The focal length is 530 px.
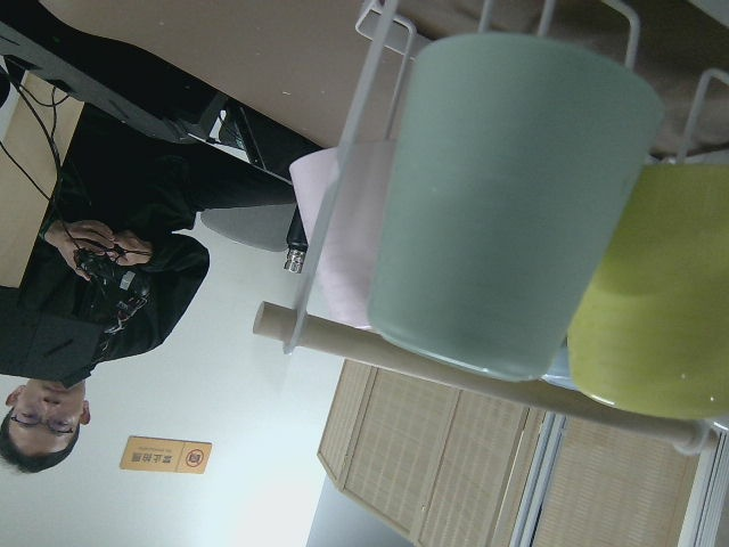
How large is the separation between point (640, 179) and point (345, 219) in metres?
0.118

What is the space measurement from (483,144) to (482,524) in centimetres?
158.7

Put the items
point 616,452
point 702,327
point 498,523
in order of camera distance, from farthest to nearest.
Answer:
point 498,523 → point 616,452 → point 702,327

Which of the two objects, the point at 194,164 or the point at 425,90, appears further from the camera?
the point at 194,164

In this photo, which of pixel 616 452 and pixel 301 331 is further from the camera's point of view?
pixel 616 452

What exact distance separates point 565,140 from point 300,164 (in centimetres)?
14.3

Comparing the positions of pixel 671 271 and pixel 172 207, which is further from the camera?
pixel 172 207

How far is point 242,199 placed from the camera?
54.29 inches

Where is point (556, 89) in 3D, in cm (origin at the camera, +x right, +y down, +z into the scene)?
(4.6, -4.5, 12.7)

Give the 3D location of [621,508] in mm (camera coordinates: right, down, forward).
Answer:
(572, 518, 1179)

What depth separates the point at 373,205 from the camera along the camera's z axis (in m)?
0.233

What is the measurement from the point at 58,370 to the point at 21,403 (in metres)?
0.423

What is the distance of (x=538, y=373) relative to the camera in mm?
144

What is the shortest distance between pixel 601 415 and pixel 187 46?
0.380m

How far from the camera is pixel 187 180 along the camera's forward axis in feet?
4.416

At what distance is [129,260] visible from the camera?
4.260 feet

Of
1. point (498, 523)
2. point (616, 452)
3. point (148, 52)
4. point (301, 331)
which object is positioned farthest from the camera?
point (498, 523)

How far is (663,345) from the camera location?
0.564 feet

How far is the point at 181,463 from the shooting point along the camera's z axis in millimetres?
2436

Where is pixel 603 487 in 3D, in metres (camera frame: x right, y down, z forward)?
(0.552, 0.488, 1.226)

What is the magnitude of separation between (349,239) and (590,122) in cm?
12.8

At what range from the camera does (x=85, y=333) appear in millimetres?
982

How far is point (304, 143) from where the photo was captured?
0.549 metres
